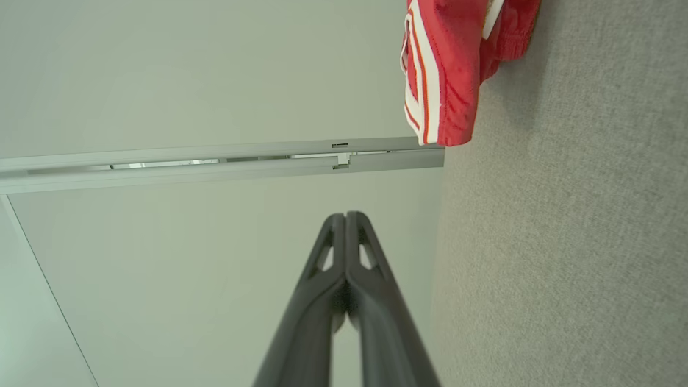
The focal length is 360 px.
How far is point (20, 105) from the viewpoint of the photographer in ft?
1.989

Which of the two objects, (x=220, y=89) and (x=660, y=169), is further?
(x=220, y=89)

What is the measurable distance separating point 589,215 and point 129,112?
2.284 ft

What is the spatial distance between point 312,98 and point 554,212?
0.517 meters

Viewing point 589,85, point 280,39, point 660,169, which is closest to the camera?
point 660,169

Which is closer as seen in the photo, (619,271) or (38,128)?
(619,271)

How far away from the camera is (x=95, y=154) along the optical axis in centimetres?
65.1

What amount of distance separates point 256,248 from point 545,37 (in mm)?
667

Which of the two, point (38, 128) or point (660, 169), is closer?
point (660, 169)

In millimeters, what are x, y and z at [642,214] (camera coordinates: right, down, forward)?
(113, 8, 137)

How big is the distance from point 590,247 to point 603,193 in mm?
26

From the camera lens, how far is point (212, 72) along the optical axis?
0.612 m

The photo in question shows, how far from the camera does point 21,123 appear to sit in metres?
0.619

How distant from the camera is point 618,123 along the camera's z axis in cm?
14.3

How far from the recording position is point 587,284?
16.6 centimetres

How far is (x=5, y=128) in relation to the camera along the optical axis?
2.032 feet

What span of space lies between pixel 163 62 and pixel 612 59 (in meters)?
0.637

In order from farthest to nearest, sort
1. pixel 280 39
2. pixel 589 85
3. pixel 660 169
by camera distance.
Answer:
pixel 280 39 → pixel 589 85 → pixel 660 169

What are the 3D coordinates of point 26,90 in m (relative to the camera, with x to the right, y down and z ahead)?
(-0.553, -0.181, 0.597)

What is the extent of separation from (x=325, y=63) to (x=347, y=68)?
3.9 centimetres

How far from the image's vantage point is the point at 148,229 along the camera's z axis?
72.4cm

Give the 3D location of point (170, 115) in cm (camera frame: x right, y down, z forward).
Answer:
(-31.1, -13.9, 63.4)

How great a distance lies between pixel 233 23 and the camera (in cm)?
58.4
